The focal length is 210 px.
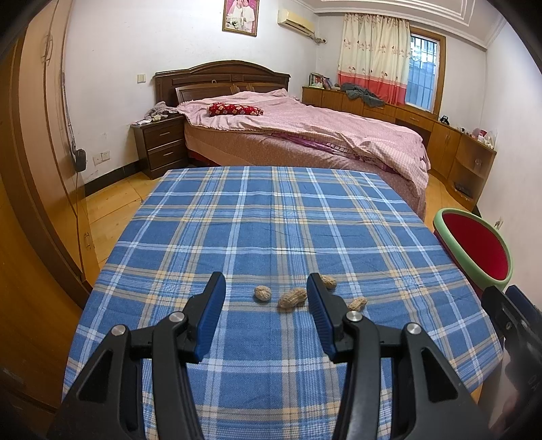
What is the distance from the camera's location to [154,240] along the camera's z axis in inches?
10.90

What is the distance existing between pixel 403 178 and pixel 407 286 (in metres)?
0.728

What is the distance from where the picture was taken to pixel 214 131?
1.396 meters

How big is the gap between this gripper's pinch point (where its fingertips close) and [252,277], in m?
0.112

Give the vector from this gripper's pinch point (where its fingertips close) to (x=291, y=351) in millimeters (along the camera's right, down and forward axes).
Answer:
(21, 83, 36)

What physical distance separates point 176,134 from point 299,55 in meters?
2.675

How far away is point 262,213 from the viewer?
1.118 ft

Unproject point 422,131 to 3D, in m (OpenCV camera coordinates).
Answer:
(2.230, -1.332, 2.186)

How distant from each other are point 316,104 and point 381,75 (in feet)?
4.205

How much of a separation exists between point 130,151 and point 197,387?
84.00 inches

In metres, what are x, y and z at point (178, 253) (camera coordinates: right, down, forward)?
(-0.121, 0.039, 0.261)

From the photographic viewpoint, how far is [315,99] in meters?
3.083

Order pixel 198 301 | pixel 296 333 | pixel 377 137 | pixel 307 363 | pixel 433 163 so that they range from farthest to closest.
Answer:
pixel 433 163 → pixel 377 137 → pixel 296 333 → pixel 307 363 → pixel 198 301

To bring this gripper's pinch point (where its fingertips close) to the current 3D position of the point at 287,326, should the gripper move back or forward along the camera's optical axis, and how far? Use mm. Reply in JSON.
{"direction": "forward", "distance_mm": 58}

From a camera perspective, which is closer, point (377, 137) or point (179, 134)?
point (377, 137)

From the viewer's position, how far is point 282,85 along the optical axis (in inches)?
104.14

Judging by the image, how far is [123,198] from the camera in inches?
55.65

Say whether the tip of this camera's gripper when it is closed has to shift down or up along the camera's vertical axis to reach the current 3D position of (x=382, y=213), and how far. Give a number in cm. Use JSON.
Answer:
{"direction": "up", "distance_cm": 5.4}

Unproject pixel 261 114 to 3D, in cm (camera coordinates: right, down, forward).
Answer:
(-5.8, -91.9, 158.4)

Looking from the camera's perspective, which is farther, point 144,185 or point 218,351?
point 144,185

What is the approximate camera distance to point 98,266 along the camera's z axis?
0.864m

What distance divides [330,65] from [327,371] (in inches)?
165.44

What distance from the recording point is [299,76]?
2916 mm

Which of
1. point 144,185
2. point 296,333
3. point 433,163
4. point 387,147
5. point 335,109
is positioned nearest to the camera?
point 296,333

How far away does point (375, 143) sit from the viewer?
821mm

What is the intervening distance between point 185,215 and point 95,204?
1693mm

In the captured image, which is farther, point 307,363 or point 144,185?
point 144,185
